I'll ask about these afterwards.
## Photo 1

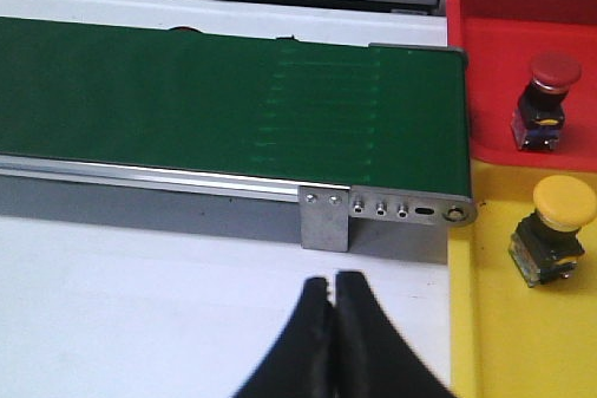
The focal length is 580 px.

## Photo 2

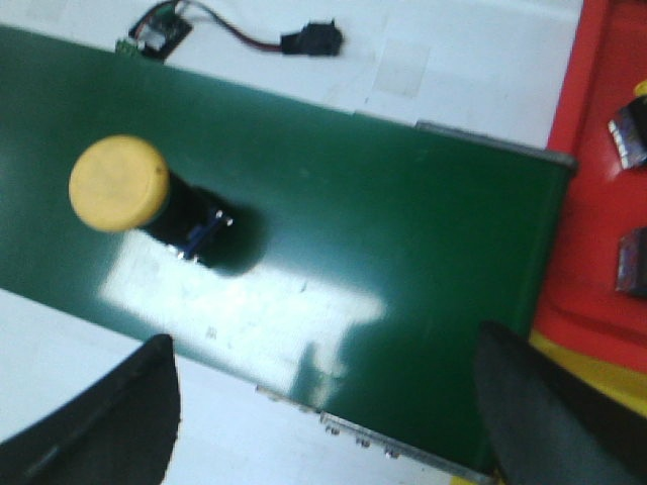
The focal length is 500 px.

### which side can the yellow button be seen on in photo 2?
Left.

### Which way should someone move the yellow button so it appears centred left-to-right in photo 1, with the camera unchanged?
Left.

